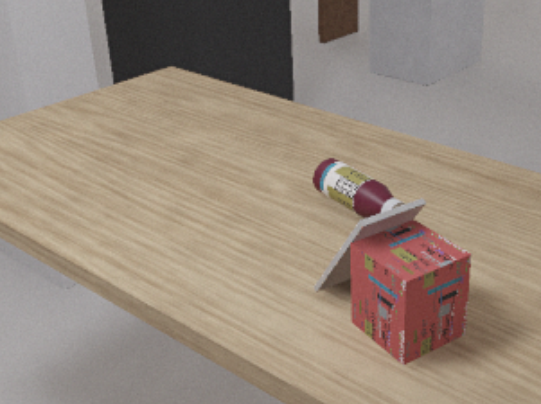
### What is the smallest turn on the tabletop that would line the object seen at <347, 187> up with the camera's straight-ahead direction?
about 32°

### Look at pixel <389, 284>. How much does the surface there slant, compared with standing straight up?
about 1°

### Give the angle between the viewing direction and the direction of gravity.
about 62°

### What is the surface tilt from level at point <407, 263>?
about 0°

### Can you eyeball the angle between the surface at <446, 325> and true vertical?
about 0°

